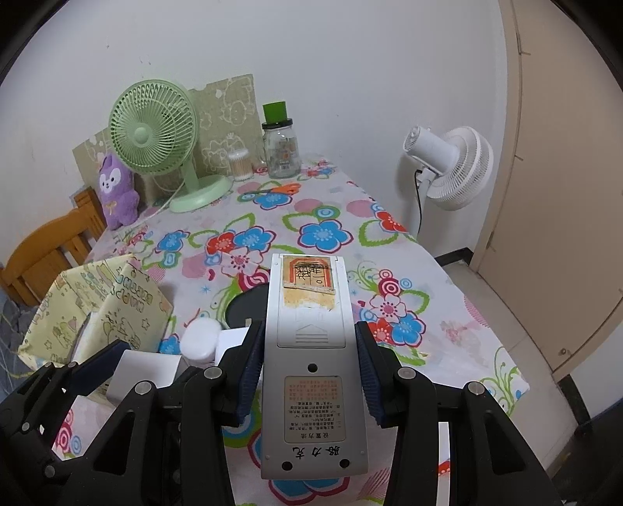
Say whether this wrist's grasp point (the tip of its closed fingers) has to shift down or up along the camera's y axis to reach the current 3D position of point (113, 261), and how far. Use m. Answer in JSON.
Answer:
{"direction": "up", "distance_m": 0.043}

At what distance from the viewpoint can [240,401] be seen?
70 millimetres

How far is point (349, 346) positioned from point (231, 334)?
0.479 ft

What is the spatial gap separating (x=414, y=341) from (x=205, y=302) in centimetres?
24.9

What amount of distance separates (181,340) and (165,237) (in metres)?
0.29

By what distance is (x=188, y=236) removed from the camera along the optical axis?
16.17 inches

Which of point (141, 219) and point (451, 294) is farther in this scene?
point (141, 219)

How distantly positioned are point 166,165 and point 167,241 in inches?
6.35

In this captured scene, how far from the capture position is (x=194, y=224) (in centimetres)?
44.2

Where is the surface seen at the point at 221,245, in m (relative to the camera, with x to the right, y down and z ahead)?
(-0.144, -0.035, 0.375)

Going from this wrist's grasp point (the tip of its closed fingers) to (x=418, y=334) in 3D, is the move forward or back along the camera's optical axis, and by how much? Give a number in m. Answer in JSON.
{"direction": "forward", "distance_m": 0.091}

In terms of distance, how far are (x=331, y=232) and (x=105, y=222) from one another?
70.6cm

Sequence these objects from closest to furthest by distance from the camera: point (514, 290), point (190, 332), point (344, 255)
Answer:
point (190, 332) < point (344, 255) < point (514, 290)

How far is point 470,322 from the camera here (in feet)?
0.71

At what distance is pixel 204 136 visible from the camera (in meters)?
0.54

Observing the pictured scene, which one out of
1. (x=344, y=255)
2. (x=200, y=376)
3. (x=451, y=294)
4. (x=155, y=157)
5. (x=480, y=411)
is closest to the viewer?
(x=480, y=411)

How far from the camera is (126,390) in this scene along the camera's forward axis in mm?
93

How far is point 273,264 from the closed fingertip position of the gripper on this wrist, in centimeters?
4.4

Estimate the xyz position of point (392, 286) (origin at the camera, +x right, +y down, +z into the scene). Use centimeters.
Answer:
(9.8, 2.3, 27.1)

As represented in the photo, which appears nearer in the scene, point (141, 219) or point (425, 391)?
point (425, 391)

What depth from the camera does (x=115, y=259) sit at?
0.22m

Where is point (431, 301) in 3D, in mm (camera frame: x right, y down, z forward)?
(139, 40, 247)

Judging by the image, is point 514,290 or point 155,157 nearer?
point 155,157

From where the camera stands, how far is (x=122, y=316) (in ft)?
0.59

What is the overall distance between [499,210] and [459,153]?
0.61m

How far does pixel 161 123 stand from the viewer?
1.053 ft

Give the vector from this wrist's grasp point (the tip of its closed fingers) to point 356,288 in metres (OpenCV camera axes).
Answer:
(0.054, -0.011, 0.147)
